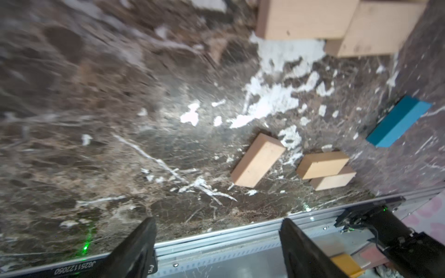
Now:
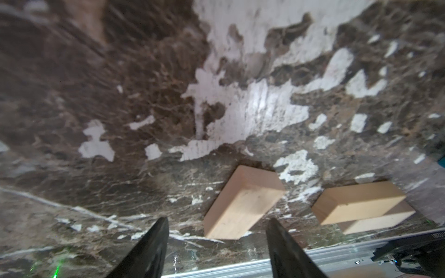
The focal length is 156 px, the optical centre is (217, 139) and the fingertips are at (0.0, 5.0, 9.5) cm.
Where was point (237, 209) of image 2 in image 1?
[258, 159]
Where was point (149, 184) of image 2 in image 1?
[207, 144]
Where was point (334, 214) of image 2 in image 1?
[310, 170]
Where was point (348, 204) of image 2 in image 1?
[318, 162]
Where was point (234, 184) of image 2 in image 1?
[258, 144]
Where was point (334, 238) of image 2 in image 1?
[309, 201]
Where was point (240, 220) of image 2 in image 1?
[257, 170]
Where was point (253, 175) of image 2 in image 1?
[268, 138]
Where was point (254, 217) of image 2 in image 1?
[266, 167]
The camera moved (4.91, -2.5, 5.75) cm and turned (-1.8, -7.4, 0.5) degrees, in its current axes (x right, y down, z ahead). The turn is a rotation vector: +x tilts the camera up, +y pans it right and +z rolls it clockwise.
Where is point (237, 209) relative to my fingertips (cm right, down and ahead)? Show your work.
In image 1: (258, 159)
Lens distortion: small
Without the rotation = (258, 159) rotated by (1.8, 7.4, -0.5) degrees = (280, 154)
Parallax in y = 154 − 209 = -55 px
Pixels from centre = 154 − 139 = 15 px
Depth = (focal length × move down − pixels from centre × move ahead) ÷ parallax = (156 × (-2.5) − 15 × 5.75) ÷ (-55) = (-390 − 86.25) ÷ (-55) = -476.25 ÷ (-55) = 8.7 cm
Right of the camera ≈ 1.1 cm
Down from the camera ≈ 3.6 cm
From the fingertips = (right, down, depth) − fingertips = (1.1, 3.6, 8.7) − (0.0, 5.0, 9.5) = (1.1, -1.4, -0.8) cm
Between the fingers? maybe
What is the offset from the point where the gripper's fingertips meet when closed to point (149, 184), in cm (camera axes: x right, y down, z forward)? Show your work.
In image 1: (207, 144)
Lens distortion: small
Without the rotation = (207, 144) rotated by (1.8, 7.4, -0.5) degrees = (227, 139)
Parallax in x = 227 − 149 = 78 px
Pixels from centre = 227 − 217 = 10 px
Depth = (focal length × move right − pixels from centre × move ahead) ÷ parallax = (156 × 4.91 − 10 × 5.75) ÷ 78 = (765.96 − 57.5) ÷ 78 = 708.46 ÷ 78 = 9.1 cm
Right of the camera = (x − centre x) × depth ÷ focal length = (149 − 217) × 9.1 ÷ 156 = -4.0 cm
Down from the camera = (y − centre y) × depth ÷ focal length = (184 − 139) × 9.1 ÷ 156 = 2.6 cm
From the fingertips = (right, down, depth) − fingertips = (-4.0, 2.6, 9.1) − (0.0, 5.0, 9.5) = (-4.0, -2.4, -0.4) cm
Between the fingers? no
